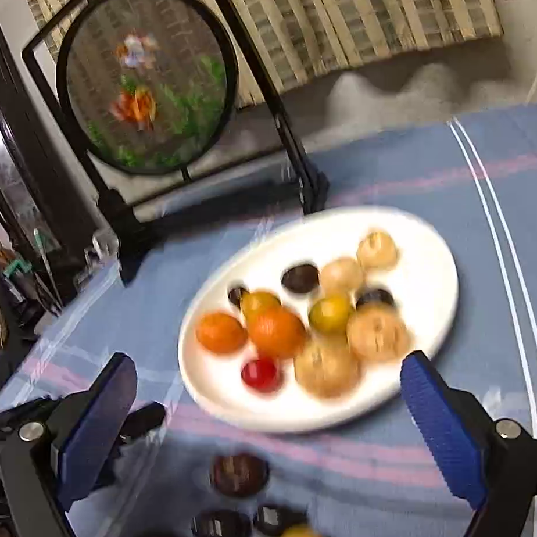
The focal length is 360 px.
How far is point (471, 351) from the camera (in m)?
0.219
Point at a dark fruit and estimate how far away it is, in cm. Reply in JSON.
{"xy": [238, 475], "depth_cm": 20.5}
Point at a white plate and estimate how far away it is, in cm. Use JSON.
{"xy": [422, 281], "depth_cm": 28.3}
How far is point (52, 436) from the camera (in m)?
0.066
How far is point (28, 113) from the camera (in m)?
1.278
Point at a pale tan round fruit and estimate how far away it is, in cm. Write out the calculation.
Position in the image: (325, 365)
Opposite edges: (305, 390), (348, 348)
Span in pixels = √((348 − 305)² + (390 − 348)²) = 60 px
Real span ≈ 4.1 cm
Depth = focal length × real span ÷ span in pixels = 360 × 4.1 ÷ 60 = 24.6 cm
